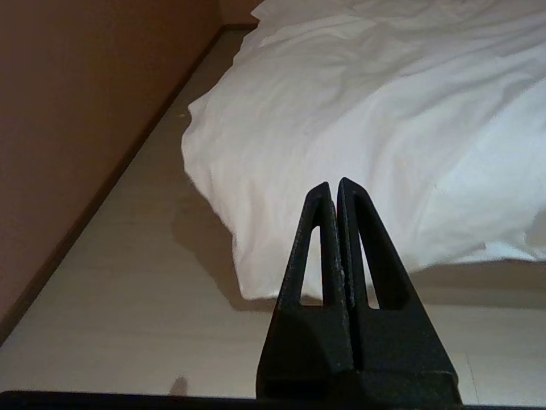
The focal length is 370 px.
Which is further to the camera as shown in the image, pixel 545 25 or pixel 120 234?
pixel 120 234

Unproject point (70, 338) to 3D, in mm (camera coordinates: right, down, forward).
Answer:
(-548, 365, 1048)

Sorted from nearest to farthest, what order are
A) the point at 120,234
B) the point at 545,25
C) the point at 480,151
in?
the point at 480,151 → the point at 545,25 → the point at 120,234

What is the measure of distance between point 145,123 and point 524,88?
4.636 ft

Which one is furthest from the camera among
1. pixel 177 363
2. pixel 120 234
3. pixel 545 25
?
pixel 120 234

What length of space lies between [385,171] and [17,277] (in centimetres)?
108.2

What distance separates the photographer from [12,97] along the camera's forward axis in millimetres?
1034

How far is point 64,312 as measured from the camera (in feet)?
3.626

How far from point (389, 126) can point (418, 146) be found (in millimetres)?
52

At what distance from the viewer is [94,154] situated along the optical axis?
1336 millimetres

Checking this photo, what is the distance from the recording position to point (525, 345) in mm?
829

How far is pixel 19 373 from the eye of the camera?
100.7 cm

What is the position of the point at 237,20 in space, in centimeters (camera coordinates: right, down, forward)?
(-21.9, -116.6, 238.8)

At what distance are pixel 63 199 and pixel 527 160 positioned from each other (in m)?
1.265

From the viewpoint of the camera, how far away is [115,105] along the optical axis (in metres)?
1.416

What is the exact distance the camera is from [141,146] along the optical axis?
1587mm

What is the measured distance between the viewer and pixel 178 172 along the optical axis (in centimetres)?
144.4

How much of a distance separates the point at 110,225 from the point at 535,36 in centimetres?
128.3

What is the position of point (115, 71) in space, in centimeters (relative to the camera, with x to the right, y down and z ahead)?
(-56.5, -48.3, 139.7)

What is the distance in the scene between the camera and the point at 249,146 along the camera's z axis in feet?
2.005

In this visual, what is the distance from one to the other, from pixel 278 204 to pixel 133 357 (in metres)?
0.656

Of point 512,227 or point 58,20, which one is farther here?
point 58,20

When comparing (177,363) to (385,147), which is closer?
(385,147)
